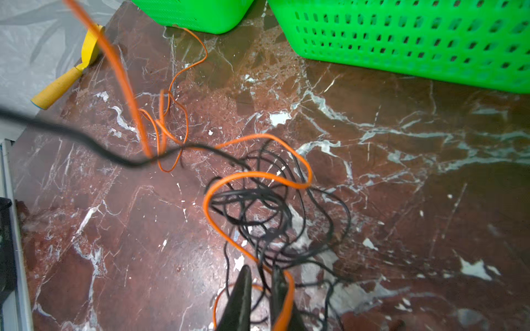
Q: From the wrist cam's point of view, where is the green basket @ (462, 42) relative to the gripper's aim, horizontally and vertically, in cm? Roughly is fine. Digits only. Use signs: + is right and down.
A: (11, -10)
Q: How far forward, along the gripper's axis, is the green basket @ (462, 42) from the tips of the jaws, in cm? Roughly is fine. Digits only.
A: 5
